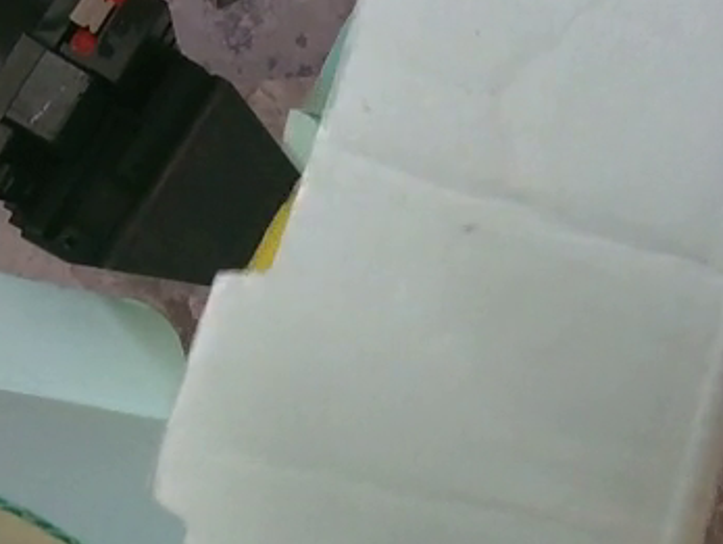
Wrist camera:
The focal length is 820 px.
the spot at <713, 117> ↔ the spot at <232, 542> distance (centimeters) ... 5
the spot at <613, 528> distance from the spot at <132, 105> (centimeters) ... 18
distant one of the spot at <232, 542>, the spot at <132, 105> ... spot at <132, 105>
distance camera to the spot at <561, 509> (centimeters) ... 6
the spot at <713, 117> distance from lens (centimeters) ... 6
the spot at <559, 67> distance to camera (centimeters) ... 6
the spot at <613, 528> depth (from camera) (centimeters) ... 6
